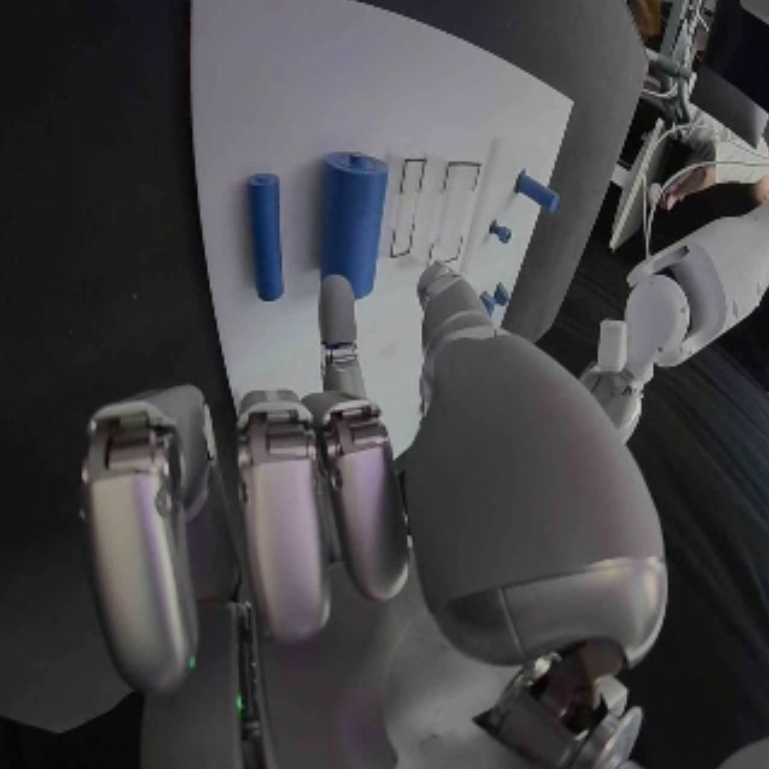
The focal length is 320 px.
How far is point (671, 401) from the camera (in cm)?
138.0
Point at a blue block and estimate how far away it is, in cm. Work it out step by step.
Position in the image: (353, 222)
Edges: (321, 225), (379, 225)
Span in the image = 379 - 321 = 58 px
Real span ≈ 3.0 cm
Depth = focal length · real span / span in the image = 320 · 3.0 / 58 = 16.6 cm
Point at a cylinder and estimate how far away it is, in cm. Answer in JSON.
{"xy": [266, 237], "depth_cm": 14.0}
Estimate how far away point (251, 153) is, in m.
0.124
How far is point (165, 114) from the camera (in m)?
0.091
